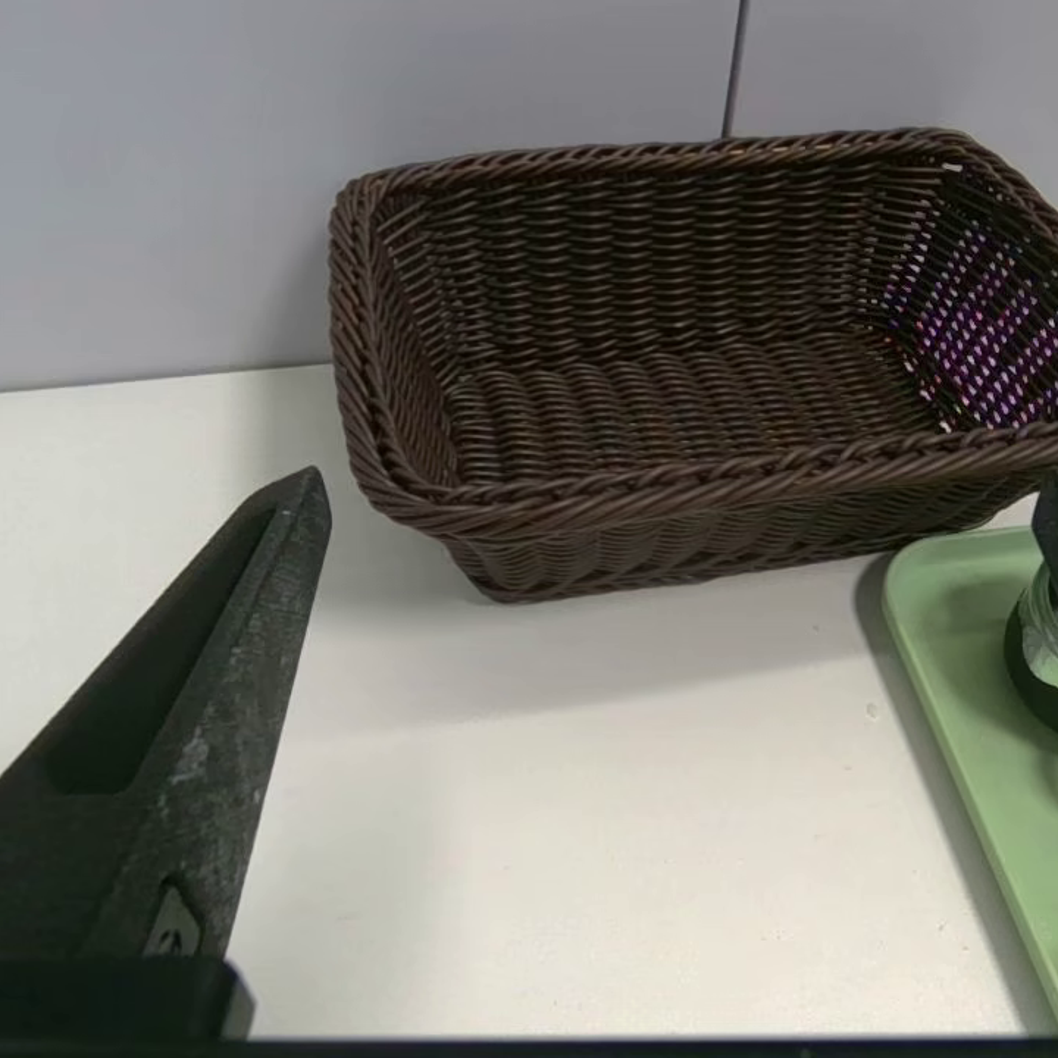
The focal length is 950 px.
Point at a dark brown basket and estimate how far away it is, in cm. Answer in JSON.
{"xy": [739, 354], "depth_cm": 47.4}
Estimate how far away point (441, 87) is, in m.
0.384
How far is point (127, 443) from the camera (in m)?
0.438
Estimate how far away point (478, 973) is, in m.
0.298
